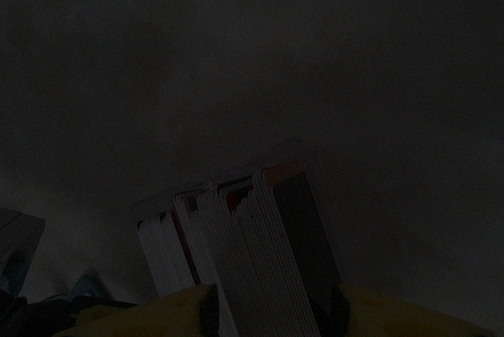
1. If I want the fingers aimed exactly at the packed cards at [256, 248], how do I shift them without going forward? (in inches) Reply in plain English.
0.2 inches left and 0.3 inches up, roughly.
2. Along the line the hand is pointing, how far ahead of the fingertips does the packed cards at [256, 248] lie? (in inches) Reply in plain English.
0.5 inches ahead.
